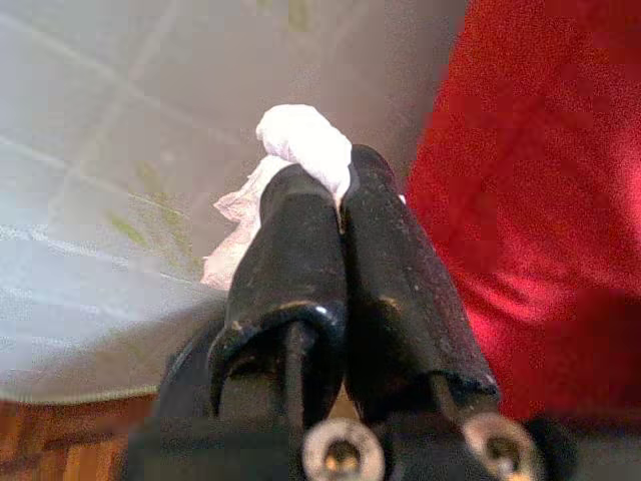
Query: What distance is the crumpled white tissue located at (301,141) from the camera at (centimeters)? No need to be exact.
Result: 8
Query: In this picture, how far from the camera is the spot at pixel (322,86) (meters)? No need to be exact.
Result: 0.29
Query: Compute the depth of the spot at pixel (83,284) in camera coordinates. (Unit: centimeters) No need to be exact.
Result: 46
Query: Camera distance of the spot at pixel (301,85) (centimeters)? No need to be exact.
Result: 29
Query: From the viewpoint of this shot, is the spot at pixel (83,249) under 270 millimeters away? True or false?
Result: false
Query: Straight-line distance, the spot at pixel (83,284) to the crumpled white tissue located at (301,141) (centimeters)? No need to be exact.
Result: 47
